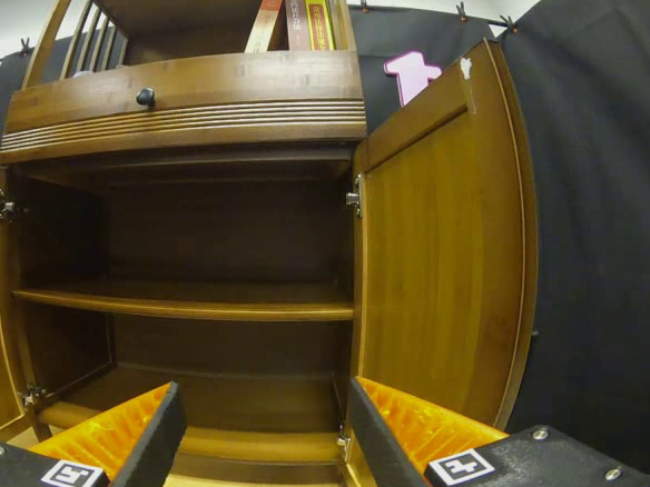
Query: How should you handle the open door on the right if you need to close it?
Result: Push it gently so that it swings on its hinges, keeping your fingers clear of the edge.
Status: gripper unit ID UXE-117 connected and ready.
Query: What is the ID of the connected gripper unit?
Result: UXE-117
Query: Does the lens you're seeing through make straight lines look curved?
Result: Yes, the view has wide-angle distortion, so straight edges such as the door's look bowed.
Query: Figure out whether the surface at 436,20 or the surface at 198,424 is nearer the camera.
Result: surface at 198,424
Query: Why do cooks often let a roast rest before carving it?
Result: Resting helps the meat keep more of its juices when it is cut.
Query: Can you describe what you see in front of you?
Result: I see a brown wooden cabinet with its doors open and empty shelves inside, a drawer and some books above, dark fabric behind it, and my orange and black gripper fingers in the foreground.
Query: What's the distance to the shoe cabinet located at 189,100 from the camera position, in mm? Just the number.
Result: 408
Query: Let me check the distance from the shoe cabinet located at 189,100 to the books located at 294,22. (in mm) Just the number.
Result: 354
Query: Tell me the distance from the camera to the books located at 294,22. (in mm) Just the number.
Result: 579
